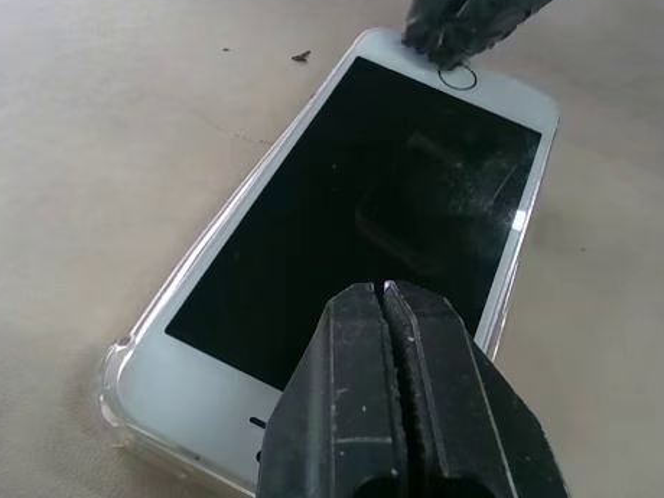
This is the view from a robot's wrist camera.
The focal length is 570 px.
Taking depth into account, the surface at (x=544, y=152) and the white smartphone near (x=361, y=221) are 5.8 cm apart.
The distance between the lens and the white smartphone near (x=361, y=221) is 12.5 cm.
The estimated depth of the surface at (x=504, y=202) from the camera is 13.6 cm.
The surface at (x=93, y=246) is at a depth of 11.7 cm.
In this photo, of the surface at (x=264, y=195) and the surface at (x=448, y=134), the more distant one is the surface at (x=448, y=134).
